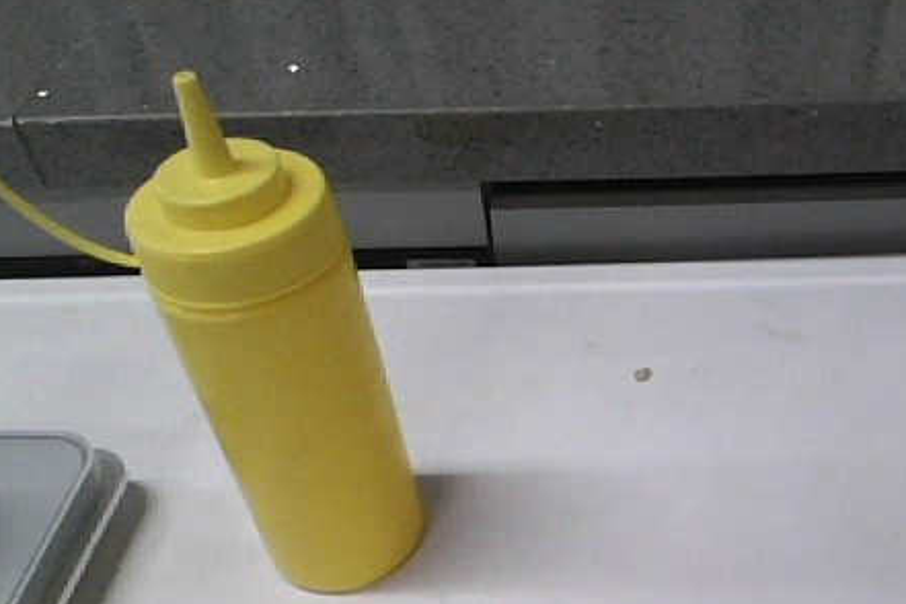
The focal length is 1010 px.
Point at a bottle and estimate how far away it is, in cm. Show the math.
Pixel: (237, 229)
Opposite edges: (185, 365), (362, 292)
Size in the image = sqrt((362 - 185)^2 + (365 - 292)^2) = 191 px
Physical size ≈ 5.8 cm
Depth = focal length * physical size / size in the image = 1010 * 5.8 / 191 = 30.7 cm
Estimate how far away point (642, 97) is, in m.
0.49
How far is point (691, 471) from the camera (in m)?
0.44
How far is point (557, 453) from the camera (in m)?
0.45
